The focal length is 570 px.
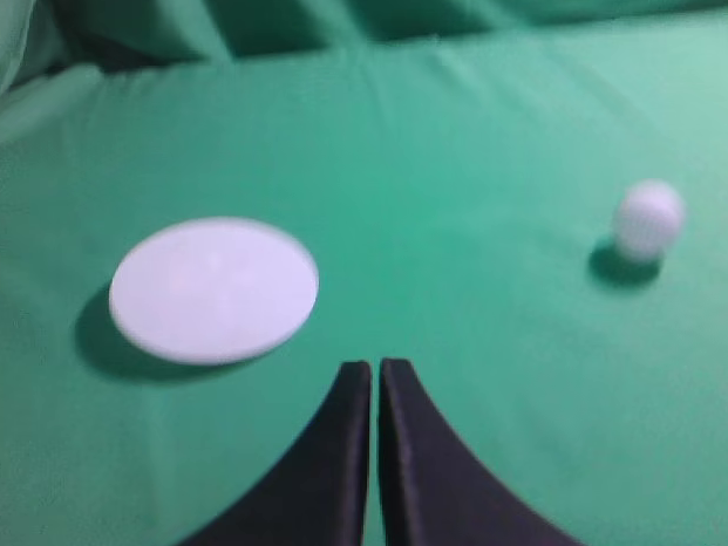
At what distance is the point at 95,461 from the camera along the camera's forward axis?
267 millimetres

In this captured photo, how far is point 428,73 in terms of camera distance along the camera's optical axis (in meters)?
0.62

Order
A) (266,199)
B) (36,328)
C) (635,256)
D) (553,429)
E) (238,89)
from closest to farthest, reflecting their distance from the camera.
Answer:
1. (553,429)
2. (36,328)
3. (635,256)
4. (266,199)
5. (238,89)

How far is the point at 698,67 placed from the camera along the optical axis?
24.00 inches

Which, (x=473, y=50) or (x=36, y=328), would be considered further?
(x=473, y=50)

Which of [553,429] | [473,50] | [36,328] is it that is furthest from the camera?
[473,50]

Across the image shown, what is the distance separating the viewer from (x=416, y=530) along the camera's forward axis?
0.07m

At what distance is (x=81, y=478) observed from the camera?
0.26 metres

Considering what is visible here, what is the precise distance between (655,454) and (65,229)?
38.9 centimetres

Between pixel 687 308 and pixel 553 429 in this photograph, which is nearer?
pixel 553 429

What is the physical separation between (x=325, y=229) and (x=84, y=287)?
0.16m

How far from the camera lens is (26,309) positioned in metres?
0.35

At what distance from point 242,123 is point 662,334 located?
1.304 feet

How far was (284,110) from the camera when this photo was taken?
56.2 centimetres

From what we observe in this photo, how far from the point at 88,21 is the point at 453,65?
15.81 inches

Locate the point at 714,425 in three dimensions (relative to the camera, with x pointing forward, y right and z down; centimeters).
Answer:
(27.2, 16.3, 7.1)

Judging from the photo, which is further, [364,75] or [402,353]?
[364,75]

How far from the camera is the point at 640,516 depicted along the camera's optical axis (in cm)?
24.0

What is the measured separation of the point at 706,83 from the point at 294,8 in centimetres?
44.7

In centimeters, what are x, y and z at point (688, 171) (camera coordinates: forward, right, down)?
(44.5, 25.1, -7.8)

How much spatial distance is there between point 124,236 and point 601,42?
0.58 meters

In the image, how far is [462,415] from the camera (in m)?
0.28

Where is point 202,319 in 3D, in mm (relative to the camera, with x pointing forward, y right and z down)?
(326, -91, 26)
